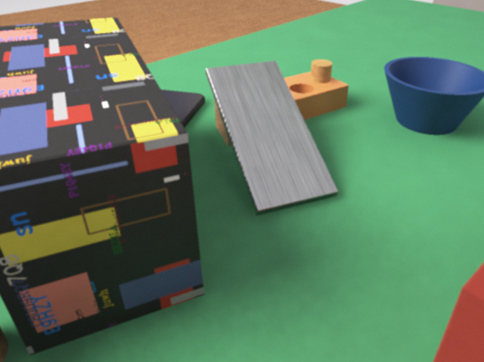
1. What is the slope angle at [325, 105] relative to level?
~90 degrees
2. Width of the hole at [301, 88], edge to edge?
~25 mm
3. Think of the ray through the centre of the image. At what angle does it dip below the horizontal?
~35 degrees
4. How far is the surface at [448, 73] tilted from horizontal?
~68 degrees
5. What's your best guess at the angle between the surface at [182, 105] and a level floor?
~0 degrees
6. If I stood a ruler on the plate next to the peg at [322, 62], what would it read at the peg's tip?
~18 mm
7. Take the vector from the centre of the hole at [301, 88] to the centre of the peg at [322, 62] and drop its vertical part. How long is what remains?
~32 mm
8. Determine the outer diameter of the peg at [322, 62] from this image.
~21 mm
